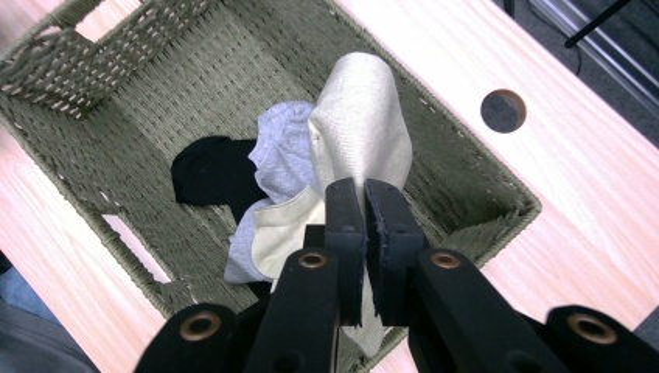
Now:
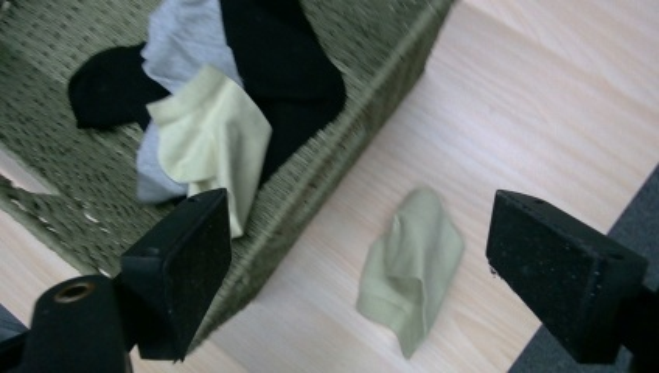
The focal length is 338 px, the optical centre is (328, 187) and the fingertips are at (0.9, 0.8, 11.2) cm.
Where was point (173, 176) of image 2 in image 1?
[260, 268]
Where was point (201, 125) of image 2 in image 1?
[294, 234]
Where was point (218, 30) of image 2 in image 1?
[312, 144]
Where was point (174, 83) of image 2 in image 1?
[279, 196]
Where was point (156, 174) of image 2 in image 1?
[243, 261]
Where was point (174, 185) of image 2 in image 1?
[258, 274]
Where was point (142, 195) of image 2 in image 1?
[227, 276]
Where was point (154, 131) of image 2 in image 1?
[250, 226]
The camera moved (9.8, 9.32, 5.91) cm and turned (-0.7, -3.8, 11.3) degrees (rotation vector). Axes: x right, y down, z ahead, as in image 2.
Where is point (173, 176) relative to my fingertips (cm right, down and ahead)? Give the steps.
Match in image 1: (260, 268)
Lens distortion: small
Corrected for the turn = (260, 268) rotated by (0.7, 3.8, -11.3) degrees = (300, 272)
Parallax in x = 300 - 173 = 127 px
Pixels from centre = 300 - 328 = -28 px
Depth = (focal length · move right - pixels from centre · move ahead) / parallax = (338 · 9.8 - (-28) · 5.91) / 127 = (3312.4 - (-165.48)) / 127 = 3477.88 / 127 = 27.4 cm
Right of the camera = (x - centre x) · depth / focal length = (173 - 328) · 27.4 / 338 = -12.6 cm
Down from the camera = (y - centre y) · depth / focal length = (176 - 187) · 27.4 / 338 = -0.9 cm
Offset = (right, down, depth) - fingertips = (-12.6, -0.9, 27.4) - (0.9, 0.8, 11.2) = (-13.5, -1.7, 16.2) cm
Would the fingertips close on that exact spot? no
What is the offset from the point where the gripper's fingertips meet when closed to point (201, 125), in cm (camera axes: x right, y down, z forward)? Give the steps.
Match in image 1: (294, 234)
Lens distortion: small
Corrected for the turn = (294, 234) rotated by (0.7, 3.8, -11.3) degrees = (326, 233)
Parallax in x = 326 - 201 = 125 px
Pixels from centre = 326 - 328 = -2 px
Depth = (focal length · move right - pixels from centre · move ahead) / parallax = (338 · 9.8 - (-2) · 5.91) / 125 = (3312.4 - (-11.82)) / 125 = 3324.22 / 125 = 26.6 cm
Right of the camera = (x - centre x) · depth / focal length = (201 - 328) · 26.6 / 338 = -10.0 cm
Down from the camera = (y - centre y) · depth / focal length = (125 - 187) · 26.6 / 338 = -4.9 cm
Offset = (right, down, depth) - fingertips = (-10.0, -4.9, 26.6) - (0.9, 0.8, 11.2) = (-10.9, -5.7, 15.4) cm
Would the fingertips close on that exact spot? no
